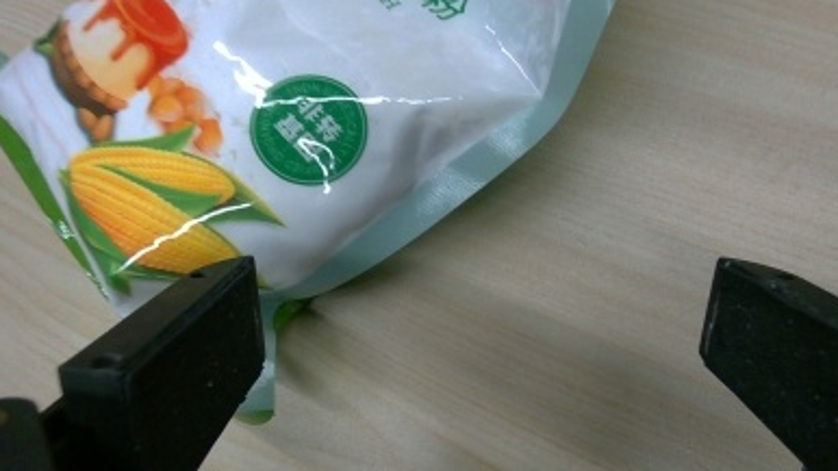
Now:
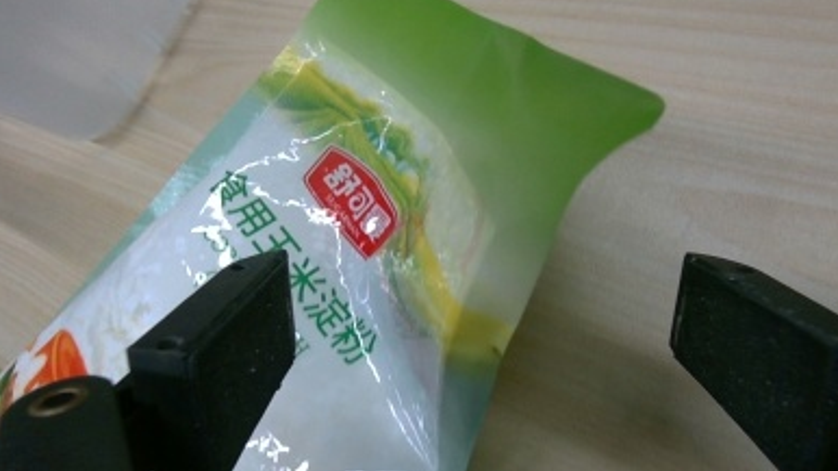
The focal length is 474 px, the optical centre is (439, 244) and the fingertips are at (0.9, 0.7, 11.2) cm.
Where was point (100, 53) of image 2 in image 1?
out of view
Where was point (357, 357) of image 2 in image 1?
[450, 15]
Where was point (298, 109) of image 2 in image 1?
out of view
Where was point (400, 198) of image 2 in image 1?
out of view
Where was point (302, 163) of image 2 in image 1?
out of view
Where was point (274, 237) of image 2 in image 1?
out of view
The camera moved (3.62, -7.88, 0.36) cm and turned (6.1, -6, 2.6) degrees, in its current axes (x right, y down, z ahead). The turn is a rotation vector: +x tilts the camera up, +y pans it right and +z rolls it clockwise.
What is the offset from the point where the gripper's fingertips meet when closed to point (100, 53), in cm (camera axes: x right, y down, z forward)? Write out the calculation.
Match in image 1: out of view, so can't triangulate
Depth by eye ≈ 19.9 cm
Right of the camera ≈ -14.4 cm
Down from the camera ≈ -8.2 cm
From the fingertips = (right, down, depth) - fingertips = (-14.4, -8.2, 19.9) - (0.9, 0.7, 11.2) = (-15.3, -8.9, 8.7) cm
Is that point where the fingertips would close? no
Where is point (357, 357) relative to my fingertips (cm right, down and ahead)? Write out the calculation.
Match in image 1: (450, 15)
Lens distortion: small
Corrected for the turn = (450, 15) rotated by (-6.1, 6, -2.6) degrees = (489, 72)
Shift in y = 72 - 357 = -285 px
Pixels from centre = 72 - 244 = -172 px
Depth = (focal length * move down - pixels from centre * move ahead) / shift = (474 * (-7.88) - (-172) * 0.36) / (-285) = (-3735.12 - (-61.92)) / (-285) = -3673.2 / (-285) = 12.9 cm
Right of the camera = (x - centre x) * depth / focal length = (357 - 439) * 12.9 / 474 = -2.2 cm
Down from the camera = (y - centre y) * depth / focal length = (357 - 244) * 12.9 / 474 = 3.1 cm
From the fingertips = (right, down, depth) - fingertips = (-2.2, 3.1, 12.9) - (0.9, 0.7, 11.2) = (-3.1, 2.4, 1.7) cm
Is that point where the fingertips would close? no
